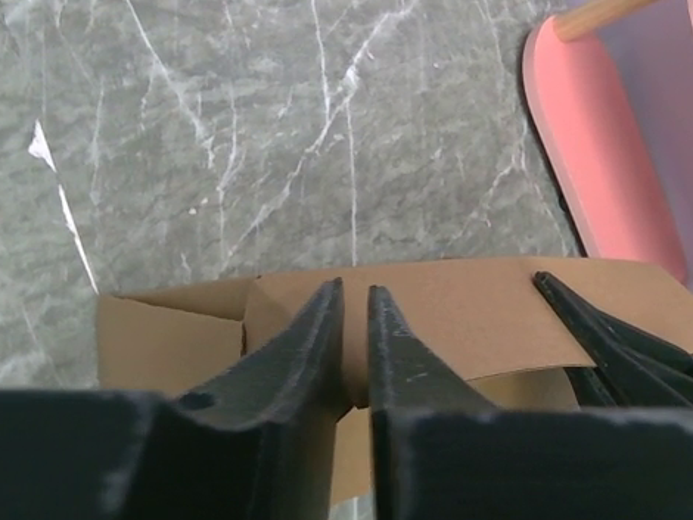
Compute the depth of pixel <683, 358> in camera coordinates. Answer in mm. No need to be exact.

It's roughly 235 millimetres from the lens.

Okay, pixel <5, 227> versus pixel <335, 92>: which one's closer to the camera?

Pixel <5, 227>, I think.

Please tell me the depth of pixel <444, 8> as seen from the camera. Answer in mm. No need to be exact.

It's roughly 530 millimetres from the lens.

